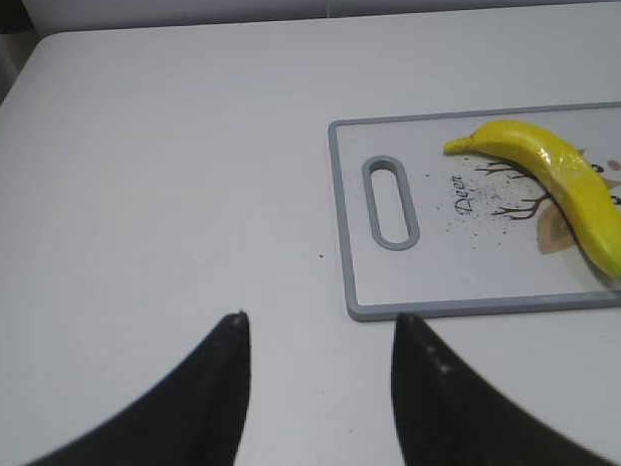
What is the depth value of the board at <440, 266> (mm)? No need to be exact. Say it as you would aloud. Three hundred ninety-five millimetres.
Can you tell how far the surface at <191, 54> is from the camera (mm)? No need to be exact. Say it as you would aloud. Six hundred three millimetres.
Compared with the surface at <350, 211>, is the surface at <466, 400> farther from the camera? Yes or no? No.
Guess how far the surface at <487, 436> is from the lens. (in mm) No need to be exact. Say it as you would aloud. Seventy-one millimetres.
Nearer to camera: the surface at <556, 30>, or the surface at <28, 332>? The surface at <28, 332>.
